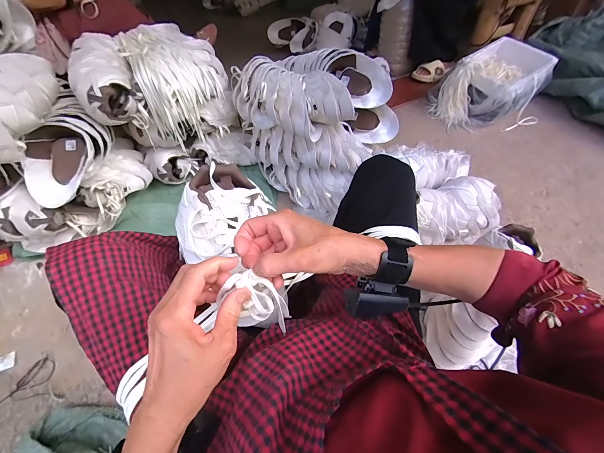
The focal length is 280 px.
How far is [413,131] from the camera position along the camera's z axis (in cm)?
119.0

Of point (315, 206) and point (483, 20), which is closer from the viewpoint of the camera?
point (315, 206)

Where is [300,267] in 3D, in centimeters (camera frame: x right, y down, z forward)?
(-0.2, 3.9, 27.4)

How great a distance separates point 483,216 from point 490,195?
7.8 cm

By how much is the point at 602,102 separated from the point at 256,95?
55.47 inches

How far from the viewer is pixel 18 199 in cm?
68.6

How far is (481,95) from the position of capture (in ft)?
3.71

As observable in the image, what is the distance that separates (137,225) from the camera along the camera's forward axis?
3.168ft

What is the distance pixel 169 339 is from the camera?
23.0 centimetres

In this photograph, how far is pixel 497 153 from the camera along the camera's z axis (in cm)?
117.7

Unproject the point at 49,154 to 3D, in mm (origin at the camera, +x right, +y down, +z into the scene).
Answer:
(-657, -188, 743)

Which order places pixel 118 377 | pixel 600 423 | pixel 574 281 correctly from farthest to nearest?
pixel 118 377 → pixel 574 281 → pixel 600 423

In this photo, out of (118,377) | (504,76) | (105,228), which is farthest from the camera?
(504,76)

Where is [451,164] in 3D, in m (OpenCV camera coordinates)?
(0.480, -0.198, 0.913)

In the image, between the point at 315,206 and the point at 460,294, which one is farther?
the point at 315,206

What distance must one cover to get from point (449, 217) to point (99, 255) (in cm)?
80.0

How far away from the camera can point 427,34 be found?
52.35 inches

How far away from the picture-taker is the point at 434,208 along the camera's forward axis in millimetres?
779

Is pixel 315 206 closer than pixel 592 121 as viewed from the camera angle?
Yes

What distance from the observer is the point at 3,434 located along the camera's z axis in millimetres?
679

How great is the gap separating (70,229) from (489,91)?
1.52 m

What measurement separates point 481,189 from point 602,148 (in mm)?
714

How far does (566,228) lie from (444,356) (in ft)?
2.15
